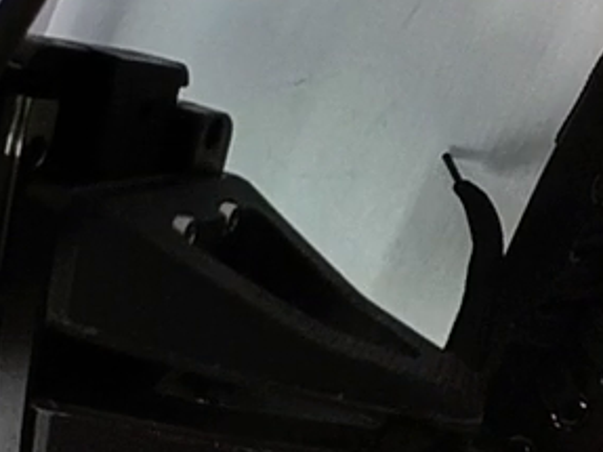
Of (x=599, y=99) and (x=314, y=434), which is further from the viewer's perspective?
(x=599, y=99)

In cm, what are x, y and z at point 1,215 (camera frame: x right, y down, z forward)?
(-5.3, -0.1, 12.1)

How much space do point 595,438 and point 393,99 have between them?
16.4cm

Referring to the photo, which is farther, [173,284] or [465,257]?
[465,257]

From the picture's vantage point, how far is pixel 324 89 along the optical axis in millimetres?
312

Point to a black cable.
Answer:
(34,7)

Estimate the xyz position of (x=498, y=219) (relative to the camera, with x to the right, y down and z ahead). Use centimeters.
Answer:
(6.6, -0.1, 23.5)

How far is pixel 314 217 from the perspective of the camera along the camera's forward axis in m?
0.308

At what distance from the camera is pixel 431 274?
25.7 cm

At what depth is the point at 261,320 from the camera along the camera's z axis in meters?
0.117

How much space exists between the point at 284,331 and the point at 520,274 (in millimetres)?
96

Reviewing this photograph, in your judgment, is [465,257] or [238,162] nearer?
[465,257]

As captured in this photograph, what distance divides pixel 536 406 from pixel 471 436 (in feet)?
0.132

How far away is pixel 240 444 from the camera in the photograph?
0.404 feet

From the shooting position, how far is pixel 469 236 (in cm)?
24.7

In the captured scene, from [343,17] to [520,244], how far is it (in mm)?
155

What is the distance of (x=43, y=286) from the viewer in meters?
0.116

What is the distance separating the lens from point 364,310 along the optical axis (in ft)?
0.477
